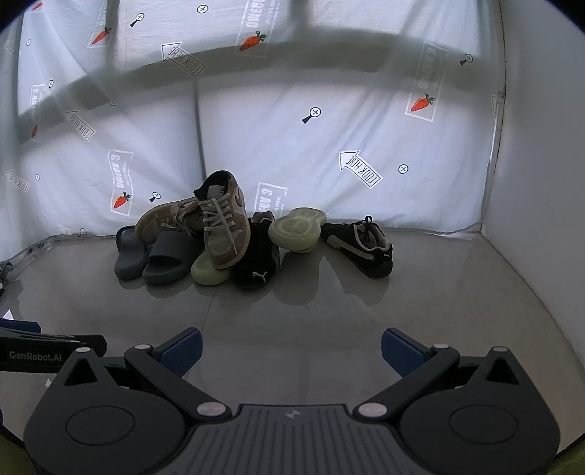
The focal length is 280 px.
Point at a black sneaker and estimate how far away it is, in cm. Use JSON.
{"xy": [362, 241], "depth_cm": 58.8}
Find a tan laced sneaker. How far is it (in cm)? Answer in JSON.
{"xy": [220, 195], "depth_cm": 59.3}
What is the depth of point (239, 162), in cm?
69.1
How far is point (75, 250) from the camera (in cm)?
75.1
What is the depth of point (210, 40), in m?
0.49
